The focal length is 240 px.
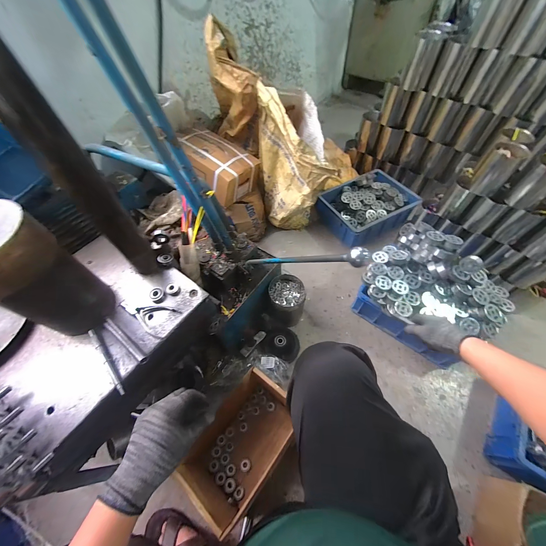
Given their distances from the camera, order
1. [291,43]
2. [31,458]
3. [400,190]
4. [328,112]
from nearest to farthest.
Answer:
[31,458] → [400,190] → [291,43] → [328,112]

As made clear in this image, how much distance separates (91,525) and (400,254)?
2.972 feet

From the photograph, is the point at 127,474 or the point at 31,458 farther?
the point at 31,458

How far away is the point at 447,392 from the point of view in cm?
84.2

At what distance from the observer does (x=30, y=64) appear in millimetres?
676

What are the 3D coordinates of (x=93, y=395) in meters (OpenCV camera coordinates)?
(-0.334, 0.228, 0.452)

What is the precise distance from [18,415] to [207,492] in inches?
19.21

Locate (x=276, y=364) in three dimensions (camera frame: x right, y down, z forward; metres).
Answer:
(0.011, 0.318, 0.843)

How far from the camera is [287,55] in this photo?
5.029ft

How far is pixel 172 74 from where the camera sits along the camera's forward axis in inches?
40.13

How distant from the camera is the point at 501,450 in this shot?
0.692 m

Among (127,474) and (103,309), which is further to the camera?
(103,309)

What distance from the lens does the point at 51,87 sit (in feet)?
2.392

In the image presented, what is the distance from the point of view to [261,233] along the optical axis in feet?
4.047

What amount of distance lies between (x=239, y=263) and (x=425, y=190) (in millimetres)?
1142

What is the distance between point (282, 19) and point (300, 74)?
0.388 m

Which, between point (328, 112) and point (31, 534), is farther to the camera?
point (328, 112)

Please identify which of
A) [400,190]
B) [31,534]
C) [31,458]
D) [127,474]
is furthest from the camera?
[400,190]

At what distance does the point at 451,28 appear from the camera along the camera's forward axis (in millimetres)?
966

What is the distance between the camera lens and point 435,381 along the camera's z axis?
0.860 meters

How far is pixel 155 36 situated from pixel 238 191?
0.631m

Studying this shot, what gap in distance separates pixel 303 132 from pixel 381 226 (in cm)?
55.9

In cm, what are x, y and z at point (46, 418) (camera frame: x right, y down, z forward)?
(-40.7, 26.1, 43.5)
